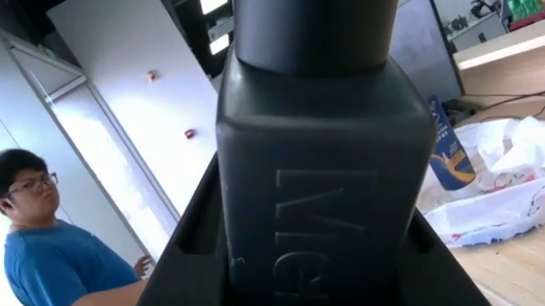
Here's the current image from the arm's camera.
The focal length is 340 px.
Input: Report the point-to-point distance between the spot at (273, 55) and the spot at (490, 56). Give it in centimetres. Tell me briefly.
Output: I get 85 cm.
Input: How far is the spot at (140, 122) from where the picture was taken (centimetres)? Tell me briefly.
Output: The spot at (140, 122) sits about 341 cm away.
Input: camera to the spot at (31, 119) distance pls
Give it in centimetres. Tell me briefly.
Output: About 221 cm.
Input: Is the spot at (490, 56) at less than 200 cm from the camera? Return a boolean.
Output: true
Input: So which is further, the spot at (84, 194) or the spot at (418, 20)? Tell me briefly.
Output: It's the spot at (84, 194).
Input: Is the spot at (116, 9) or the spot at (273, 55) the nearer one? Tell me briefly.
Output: The spot at (273, 55), it seems.
